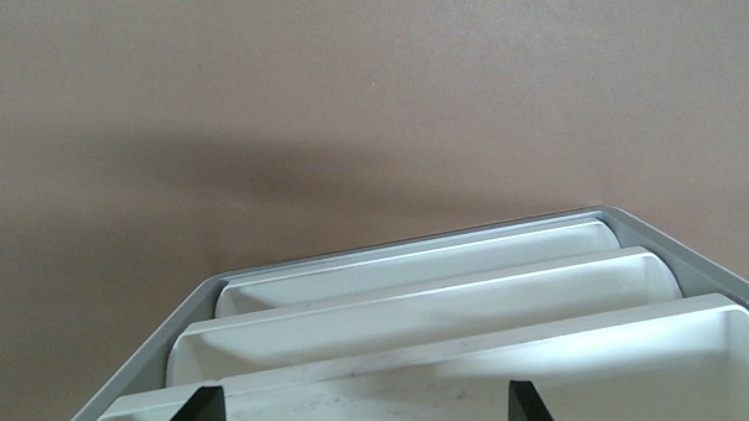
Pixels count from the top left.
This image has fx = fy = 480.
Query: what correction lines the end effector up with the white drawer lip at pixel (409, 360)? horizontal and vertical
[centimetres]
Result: Right 1.4 cm; up 0.4 cm
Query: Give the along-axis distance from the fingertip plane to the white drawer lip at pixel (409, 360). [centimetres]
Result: About 1.9 cm
